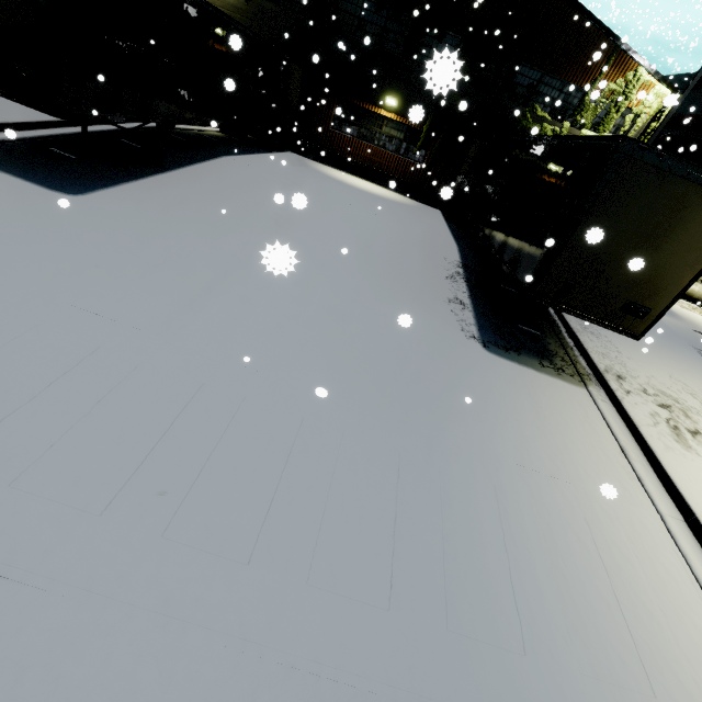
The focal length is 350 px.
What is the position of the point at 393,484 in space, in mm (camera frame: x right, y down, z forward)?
(529, 1670, 4398)

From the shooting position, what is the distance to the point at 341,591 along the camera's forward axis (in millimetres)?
3314

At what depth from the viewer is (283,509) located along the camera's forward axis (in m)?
3.73

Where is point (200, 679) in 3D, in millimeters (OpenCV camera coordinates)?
(-1113, 2424, 2590)

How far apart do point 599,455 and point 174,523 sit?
21.9ft

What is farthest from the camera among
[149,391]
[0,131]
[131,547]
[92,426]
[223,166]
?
[223,166]

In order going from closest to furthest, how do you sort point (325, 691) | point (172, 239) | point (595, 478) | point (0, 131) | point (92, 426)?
1. point (325, 691)
2. point (92, 426)
3. point (595, 478)
4. point (172, 239)
5. point (0, 131)

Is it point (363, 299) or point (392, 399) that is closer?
point (392, 399)

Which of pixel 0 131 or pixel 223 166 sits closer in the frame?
pixel 0 131

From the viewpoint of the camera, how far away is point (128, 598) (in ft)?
9.23

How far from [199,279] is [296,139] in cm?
1708

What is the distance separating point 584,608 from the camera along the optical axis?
3.93 m

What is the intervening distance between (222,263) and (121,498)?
497 centimetres

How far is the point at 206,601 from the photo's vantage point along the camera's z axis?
2.94 m

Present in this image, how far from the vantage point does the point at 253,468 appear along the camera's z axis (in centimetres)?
397

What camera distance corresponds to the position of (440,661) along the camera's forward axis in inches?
123

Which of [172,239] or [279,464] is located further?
[172,239]

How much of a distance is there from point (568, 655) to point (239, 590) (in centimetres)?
332

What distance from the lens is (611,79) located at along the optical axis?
16.2 m

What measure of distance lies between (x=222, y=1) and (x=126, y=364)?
21123 mm

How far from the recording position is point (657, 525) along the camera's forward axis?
17.3 ft

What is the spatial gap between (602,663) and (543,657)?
701 millimetres

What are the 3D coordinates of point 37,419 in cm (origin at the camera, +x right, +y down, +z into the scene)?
(-325, 71, 365)
